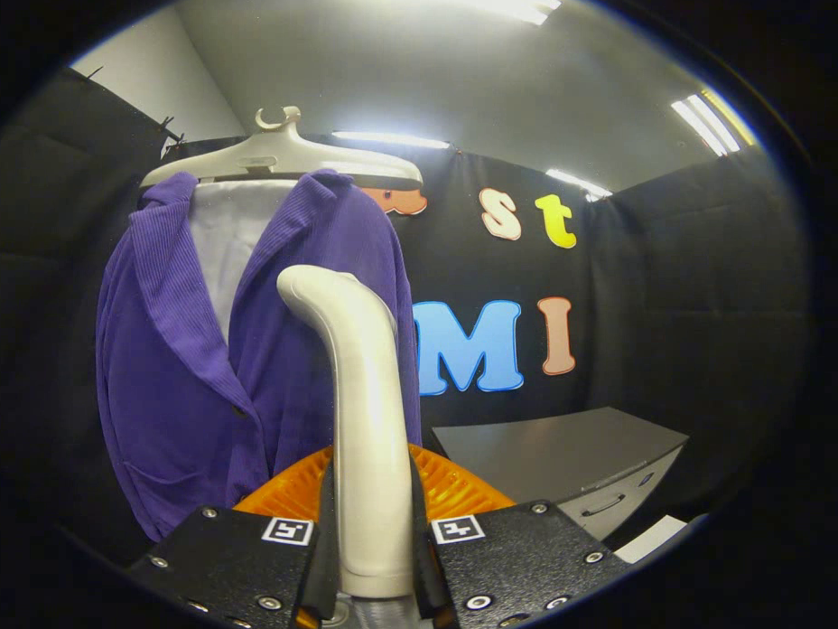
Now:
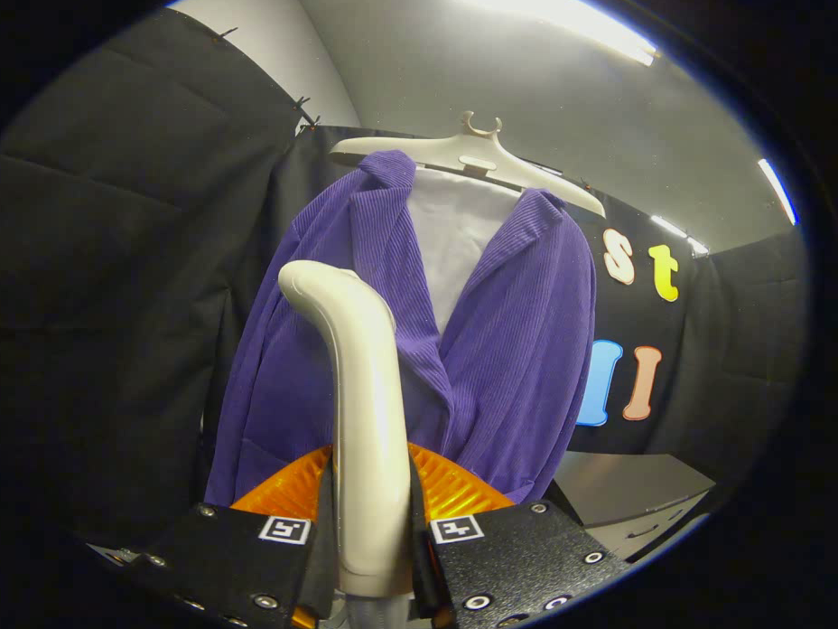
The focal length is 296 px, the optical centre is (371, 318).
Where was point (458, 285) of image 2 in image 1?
[232, 296]
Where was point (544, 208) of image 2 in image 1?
[313, 192]
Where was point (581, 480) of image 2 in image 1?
[487, 453]
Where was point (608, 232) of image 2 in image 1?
[484, 192]
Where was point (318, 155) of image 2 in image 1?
hidden
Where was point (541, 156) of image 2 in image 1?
[422, 129]
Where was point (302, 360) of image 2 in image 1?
[129, 389]
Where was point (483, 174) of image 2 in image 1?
[266, 172]
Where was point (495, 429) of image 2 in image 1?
[304, 430]
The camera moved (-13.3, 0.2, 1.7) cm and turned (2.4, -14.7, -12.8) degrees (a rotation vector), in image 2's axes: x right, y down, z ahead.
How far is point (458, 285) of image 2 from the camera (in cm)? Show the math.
Same point in image 1: (232, 296)
Lens distortion: too large to triangulate
Estimated depth ≈ 26.6 cm
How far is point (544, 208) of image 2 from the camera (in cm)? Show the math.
Same point in image 1: (313, 192)
Lens distortion: too large to triangulate
Estimated depth ≈ 24.4 cm
